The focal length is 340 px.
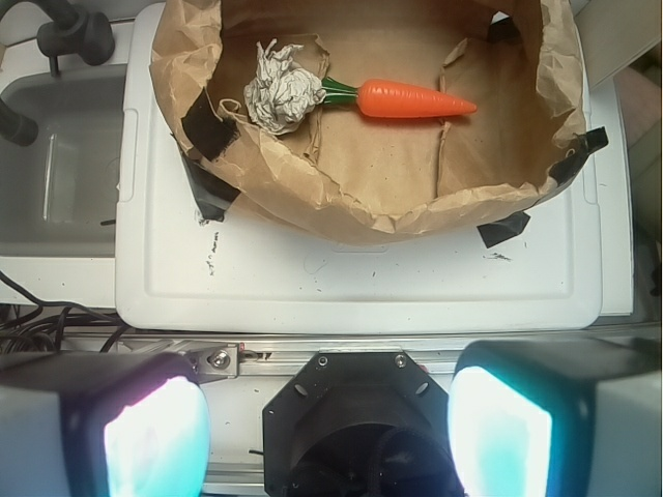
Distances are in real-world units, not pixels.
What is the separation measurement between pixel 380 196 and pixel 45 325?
0.316m

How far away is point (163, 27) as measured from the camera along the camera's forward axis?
18.9 centimetres

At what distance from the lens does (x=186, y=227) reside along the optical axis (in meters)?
0.284

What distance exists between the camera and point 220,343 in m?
0.272

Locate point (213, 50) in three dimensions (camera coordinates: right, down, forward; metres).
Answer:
(-0.057, -0.115, 0.187)

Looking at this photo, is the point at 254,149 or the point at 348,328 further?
the point at 348,328

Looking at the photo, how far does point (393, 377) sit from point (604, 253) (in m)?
0.218

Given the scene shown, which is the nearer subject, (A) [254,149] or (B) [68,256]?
(A) [254,149]

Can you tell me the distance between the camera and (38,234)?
12.06 inches

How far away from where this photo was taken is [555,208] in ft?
0.933

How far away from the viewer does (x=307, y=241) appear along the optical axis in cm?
28.2

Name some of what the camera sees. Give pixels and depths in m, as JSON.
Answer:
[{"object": "white plastic lid", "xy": [352, 281], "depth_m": 0.280}]

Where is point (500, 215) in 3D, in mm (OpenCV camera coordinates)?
(93, -19, 168)

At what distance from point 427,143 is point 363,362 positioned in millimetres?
187

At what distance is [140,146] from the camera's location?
0.941 ft

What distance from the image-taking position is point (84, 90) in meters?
0.313

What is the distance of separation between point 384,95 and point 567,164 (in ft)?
0.497
